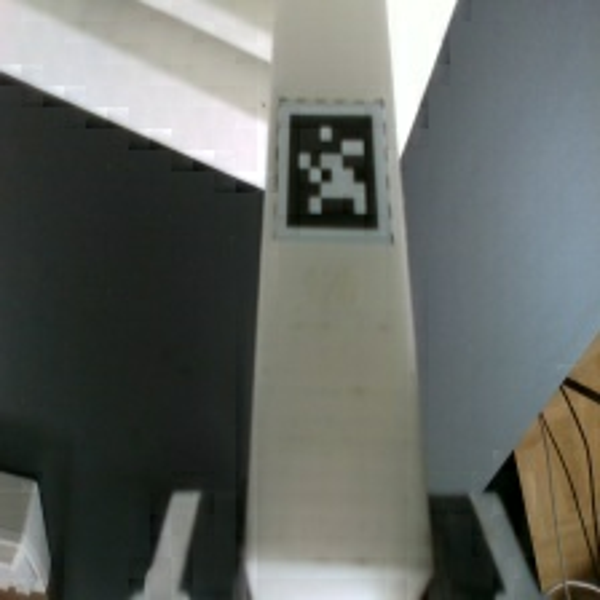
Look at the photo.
Compute the depth of the surface at <223, 156> in camera coordinates.
[A] 835 mm
[B] 1795 mm
[C] 181 mm
[D] 388 mm
C
Would the surface at <561, 87> be more than 300 mm from the camera in this shot?
[A] No
[B] Yes
A
Estimate how far the surface at <456, 379> lies from the surface at <582, 395> in the physical scene.
[A] 2928 mm
[B] 1369 mm
[C] 640 mm
[D] 6262 mm
B
What's the camera's distance to the surface at <456, 379>?
[A] 701 mm
[B] 186 mm
[C] 450 mm
[D] 289 mm
D
how far is it the surface at <73, 365> to the surface at <561, 87>
[A] 303 mm
[B] 490 mm
A
What's the range from the camera to the surface at <22, 478>?
[A] 868 mm
[B] 556 mm
[C] 356 mm
C
Could you estimate how far the surface at <73, 365> is from the camera?
[A] 480 mm
[B] 291 mm
[C] 177 mm
[D] 107 mm
B
